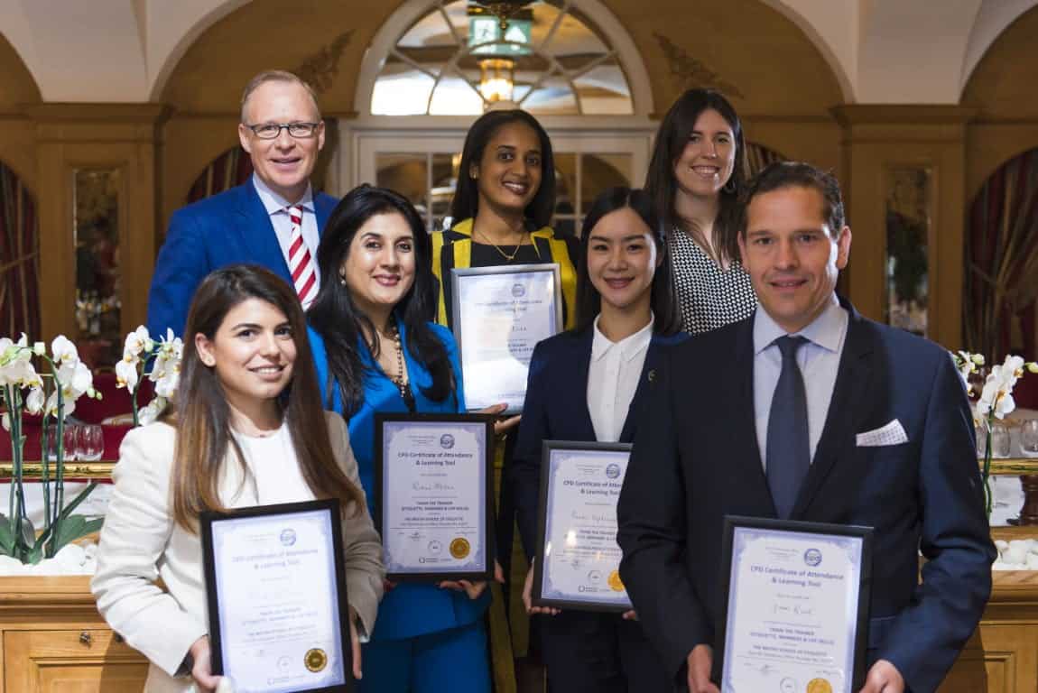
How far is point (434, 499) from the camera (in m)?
2.85
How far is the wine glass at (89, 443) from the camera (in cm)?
384.8
